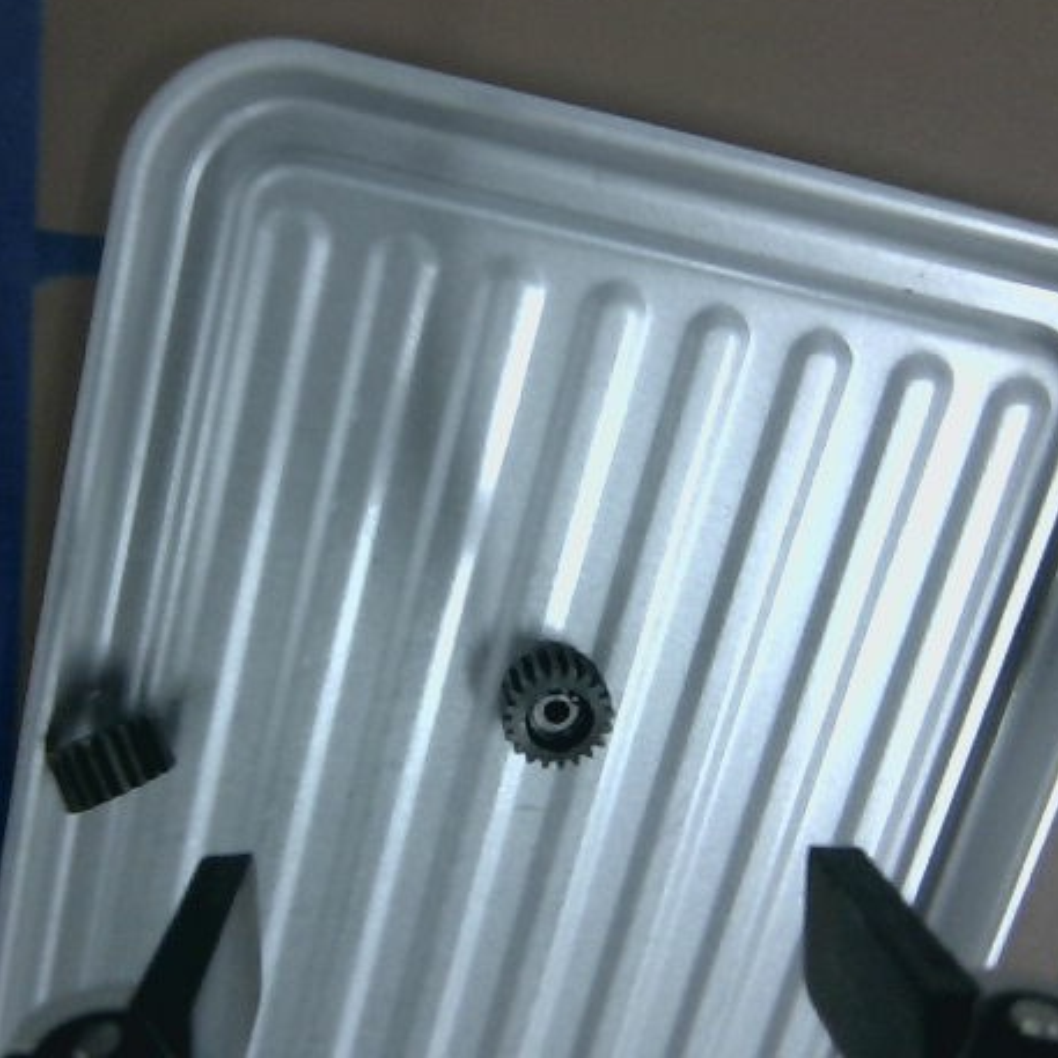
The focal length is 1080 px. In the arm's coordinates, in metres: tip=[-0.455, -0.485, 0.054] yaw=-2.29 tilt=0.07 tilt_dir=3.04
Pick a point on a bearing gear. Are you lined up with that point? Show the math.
Bearing gear: at (559, 704)
Spot straight below the gripper: (493, 735)
Offset right in the image ≈ 0.012 m
Offset up in the image ≈ 0.009 m
Image right, in the arm's axes = (cos(yaw), sin(yaw)) = (cos(-2.29), sin(-2.29)) = (-0.659, -0.752)
Image up, in the arm's axes = (-sin(yaw), cos(yaw)) = (0.752, -0.659)
Move = offset right × image right + offset up × image up = 0.012 × (-0.659, -0.752) + 0.009 × (0.752, -0.659) = (-0.001, -0.015) m
New position = tip + move = (-0.455, -0.485) + (-0.001, -0.015) = (-0.456, -0.500) m
Length of the move = √((-0.001)² + (-0.015)²) = 0.015 m
Lined up (within 0.02 m)? 0.015 < 0.02, so yes
